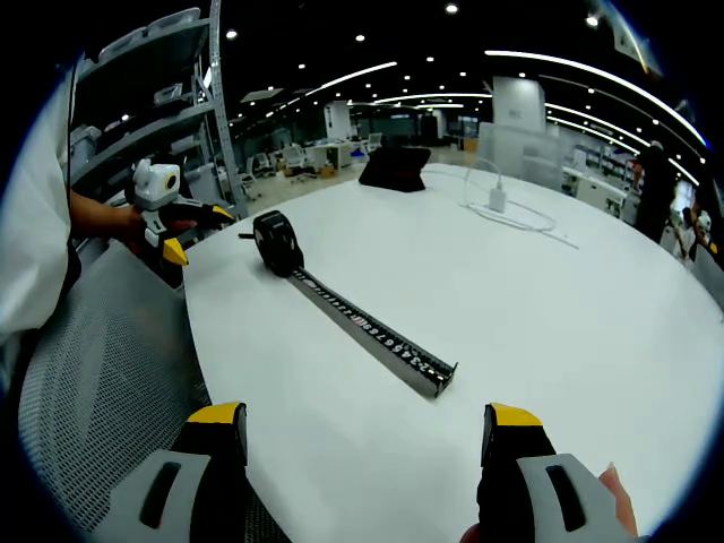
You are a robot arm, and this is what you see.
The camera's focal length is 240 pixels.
| farther of point x=544, y=181 and point x=517, y=257 | Point x=544, y=181 |
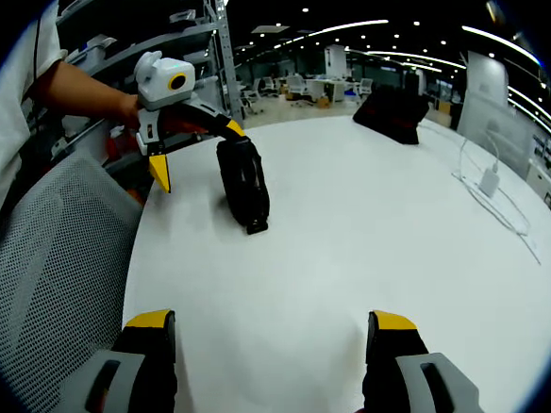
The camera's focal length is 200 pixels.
| farther of point x=292, y=151 and point x=213, y=77 | Point x=213, y=77 |
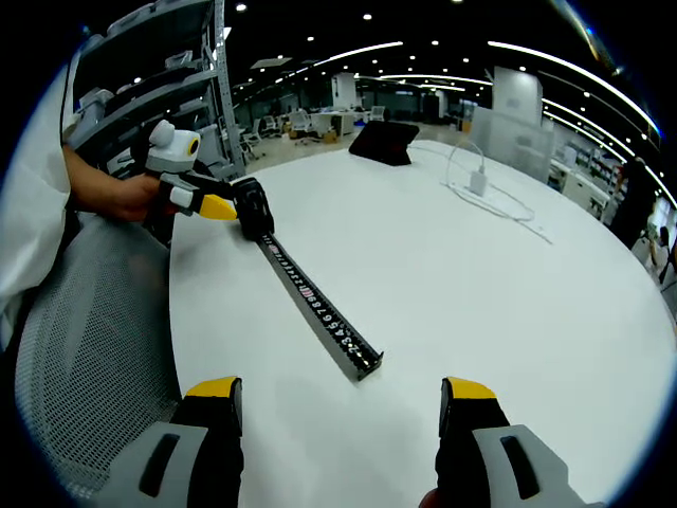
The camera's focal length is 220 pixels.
| farther of point x=278, y=257 and point x=298, y=214 | Point x=298, y=214 |
